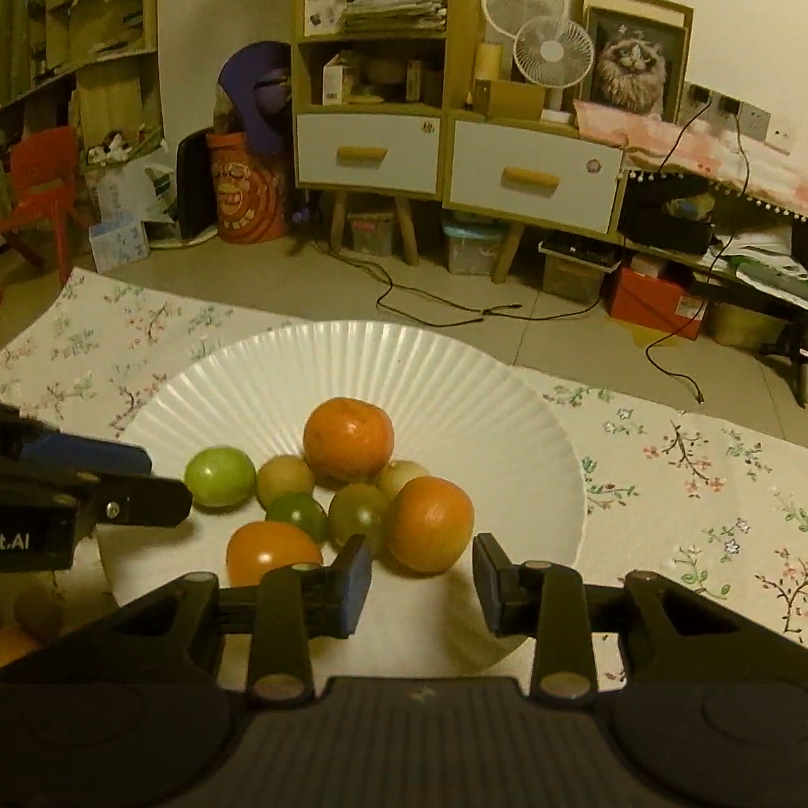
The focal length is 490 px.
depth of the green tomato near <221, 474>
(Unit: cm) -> ~19 cm
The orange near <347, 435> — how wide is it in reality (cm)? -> ~4 cm
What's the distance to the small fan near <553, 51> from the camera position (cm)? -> ~79 cm
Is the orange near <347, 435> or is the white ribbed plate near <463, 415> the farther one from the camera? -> the white ribbed plate
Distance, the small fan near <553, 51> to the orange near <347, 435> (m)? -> ~1.08 m
